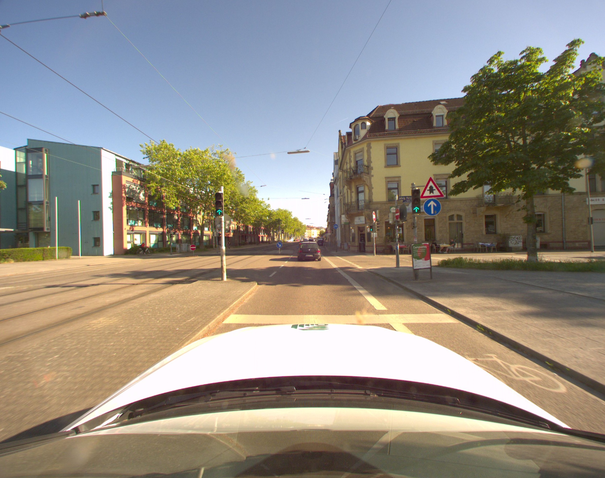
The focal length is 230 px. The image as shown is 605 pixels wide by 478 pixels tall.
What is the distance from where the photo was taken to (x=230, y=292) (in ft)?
20.1

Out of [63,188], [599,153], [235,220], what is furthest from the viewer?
[235,220]

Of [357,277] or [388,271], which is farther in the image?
[388,271]

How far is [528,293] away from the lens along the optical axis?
5493 mm

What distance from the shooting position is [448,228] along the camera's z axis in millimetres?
21881

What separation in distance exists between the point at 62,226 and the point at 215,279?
33.7 m

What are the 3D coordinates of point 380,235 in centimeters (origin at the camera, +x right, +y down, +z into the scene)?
(734, -20, 2266)

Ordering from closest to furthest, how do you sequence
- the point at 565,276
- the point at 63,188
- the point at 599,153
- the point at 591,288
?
the point at 591,288, the point at 565,276, the point at 599,153, the point at 63,188

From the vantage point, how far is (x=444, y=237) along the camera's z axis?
21915 mm

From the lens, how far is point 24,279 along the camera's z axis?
10691 mm

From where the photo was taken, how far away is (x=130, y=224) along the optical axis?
30377 millimetres

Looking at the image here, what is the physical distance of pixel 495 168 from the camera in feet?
28.4

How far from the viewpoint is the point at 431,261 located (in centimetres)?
1489

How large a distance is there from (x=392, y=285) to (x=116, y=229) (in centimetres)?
3471

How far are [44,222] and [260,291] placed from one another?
37587 millimetres

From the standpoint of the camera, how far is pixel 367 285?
7.50 m

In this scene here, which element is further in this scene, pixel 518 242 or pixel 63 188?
pixel 63 188

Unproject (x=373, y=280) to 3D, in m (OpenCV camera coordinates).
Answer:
(2.47, 1.55, 8.34)

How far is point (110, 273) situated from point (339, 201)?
99.8 feet

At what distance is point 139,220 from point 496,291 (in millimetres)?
39826

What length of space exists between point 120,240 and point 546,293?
37.6 m

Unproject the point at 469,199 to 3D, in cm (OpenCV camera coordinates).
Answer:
(1563, -358, 2167)
